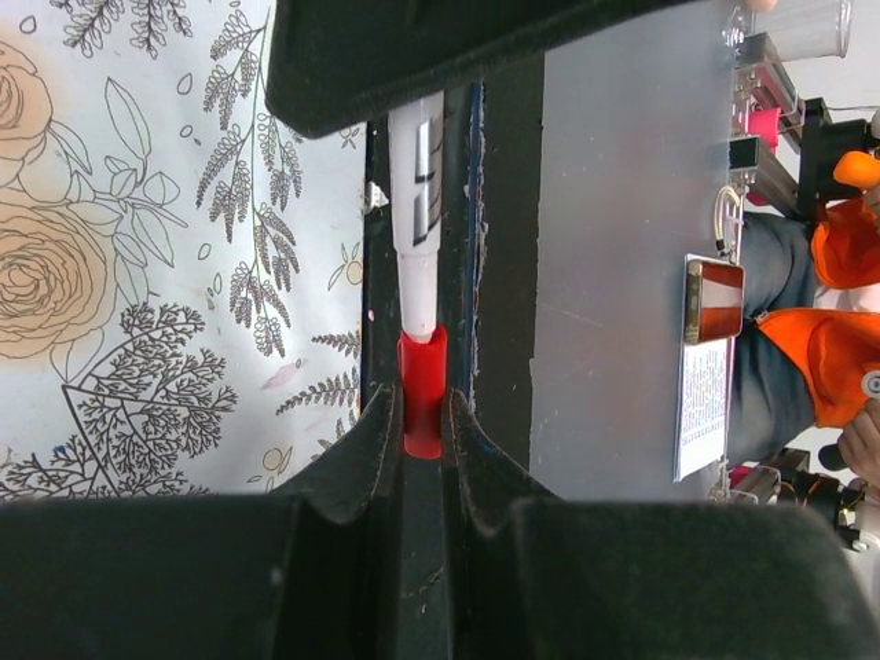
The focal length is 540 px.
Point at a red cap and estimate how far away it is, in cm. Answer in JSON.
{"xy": [422, 360], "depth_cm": 12.9}
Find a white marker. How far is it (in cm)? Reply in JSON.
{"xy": [417, 123], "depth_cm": 9.7}
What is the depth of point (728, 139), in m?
0.561
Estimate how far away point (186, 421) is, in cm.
16.0
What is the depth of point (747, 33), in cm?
56.5
